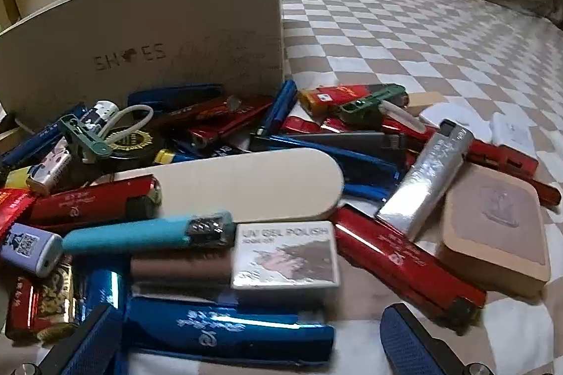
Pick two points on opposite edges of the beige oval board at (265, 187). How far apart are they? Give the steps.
Actual span ≈ 8.3 cm
Endpoints: (161, 197), (342, 180)
Apparent span = sqrt((342 - 161)^2 + (197 - 180)^2) = 182 px
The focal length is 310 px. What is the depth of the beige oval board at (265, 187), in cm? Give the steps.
Depth = focal length * actual span / apparent span = 310 * 8.3 / 182 = 14.1 cm
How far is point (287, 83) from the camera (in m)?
0.207
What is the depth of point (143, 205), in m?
0.130
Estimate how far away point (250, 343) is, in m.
0.101
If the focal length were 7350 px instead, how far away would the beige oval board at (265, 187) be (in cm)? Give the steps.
Depth = focal length * actual span / apparent span = 7350 * 8.3 / 182 = 335.2 cm
